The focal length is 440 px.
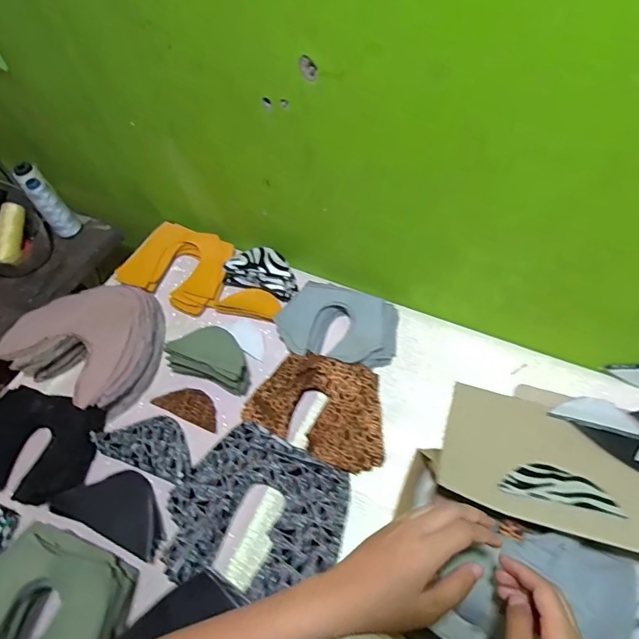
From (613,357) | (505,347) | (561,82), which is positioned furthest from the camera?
(505,347)

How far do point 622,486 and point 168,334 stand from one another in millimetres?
614

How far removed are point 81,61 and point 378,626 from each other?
764 millimetres

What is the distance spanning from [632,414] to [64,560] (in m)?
0.672

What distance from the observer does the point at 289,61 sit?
0.452 metres

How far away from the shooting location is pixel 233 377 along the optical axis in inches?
23.29

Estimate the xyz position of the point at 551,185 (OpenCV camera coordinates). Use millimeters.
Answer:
(225, -130, 419)

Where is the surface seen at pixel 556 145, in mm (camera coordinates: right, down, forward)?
(213, -156, 389)

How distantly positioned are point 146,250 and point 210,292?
0.146 metres

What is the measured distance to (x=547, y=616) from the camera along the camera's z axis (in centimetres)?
30.6

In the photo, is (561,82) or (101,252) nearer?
(561,82)

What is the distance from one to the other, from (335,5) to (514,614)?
1.683 ft

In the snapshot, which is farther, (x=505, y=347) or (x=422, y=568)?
(x=505, y=347)

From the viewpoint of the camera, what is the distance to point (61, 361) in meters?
0.663

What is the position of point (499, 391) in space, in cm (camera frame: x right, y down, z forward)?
(24.0, 9.6, 58.1)

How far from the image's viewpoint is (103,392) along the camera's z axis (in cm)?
60.3

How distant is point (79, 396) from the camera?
2.008 feet

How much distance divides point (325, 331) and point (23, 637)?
19.01 inches

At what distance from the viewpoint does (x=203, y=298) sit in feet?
2.322

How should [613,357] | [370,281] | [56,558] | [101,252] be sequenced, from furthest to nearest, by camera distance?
[101,252] → [370,281] → [613,357] → [56,558]

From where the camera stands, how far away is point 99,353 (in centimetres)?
62.9

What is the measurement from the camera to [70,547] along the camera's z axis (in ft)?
1.671

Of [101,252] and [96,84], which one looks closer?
[96,84]
